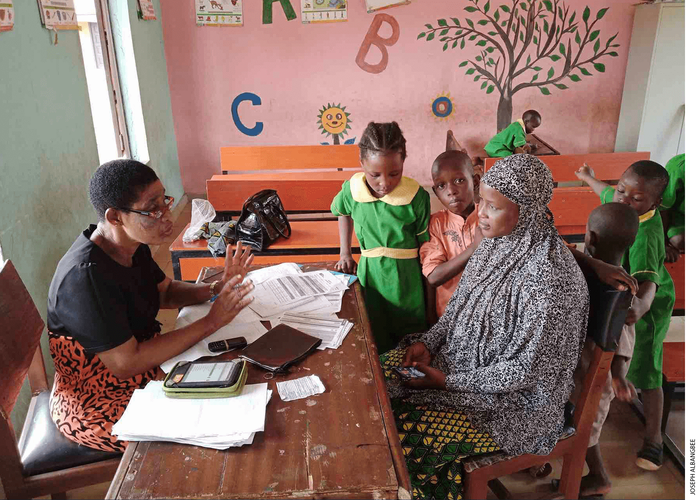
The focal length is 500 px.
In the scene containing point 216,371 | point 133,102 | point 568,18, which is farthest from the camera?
point 568,18

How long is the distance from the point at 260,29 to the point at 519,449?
567 centimetres

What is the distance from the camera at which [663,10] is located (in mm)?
5641

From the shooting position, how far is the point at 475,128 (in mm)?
6457

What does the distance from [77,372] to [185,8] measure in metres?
5.36

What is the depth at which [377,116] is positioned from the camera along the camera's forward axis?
6328mm

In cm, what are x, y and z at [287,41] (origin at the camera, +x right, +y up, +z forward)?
(-74, 249, 600)

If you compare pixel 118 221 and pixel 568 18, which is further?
pixel 568 18

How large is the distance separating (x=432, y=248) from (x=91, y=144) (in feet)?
8.17

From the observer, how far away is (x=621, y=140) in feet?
21.0

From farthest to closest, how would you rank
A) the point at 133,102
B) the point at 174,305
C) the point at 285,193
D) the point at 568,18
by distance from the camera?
the point at 568,18, the point at 133,102, the point at 285,193, the point at 174,305

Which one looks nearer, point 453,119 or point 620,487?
point 620,487

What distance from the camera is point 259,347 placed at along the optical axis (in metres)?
1.53

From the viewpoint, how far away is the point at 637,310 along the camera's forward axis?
1.91m

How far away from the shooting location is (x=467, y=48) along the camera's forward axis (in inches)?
242

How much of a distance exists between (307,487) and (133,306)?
3.05ft

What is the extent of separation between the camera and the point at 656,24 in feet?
18.8

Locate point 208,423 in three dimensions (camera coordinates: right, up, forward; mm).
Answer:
(-334, -411, 1187)

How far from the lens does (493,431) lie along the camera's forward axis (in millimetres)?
1544

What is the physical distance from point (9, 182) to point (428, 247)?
1856mm

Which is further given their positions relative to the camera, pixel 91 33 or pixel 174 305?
pixel 91 33

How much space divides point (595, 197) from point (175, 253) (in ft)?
8.78

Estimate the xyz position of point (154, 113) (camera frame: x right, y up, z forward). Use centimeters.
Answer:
(-205, 143, 526)
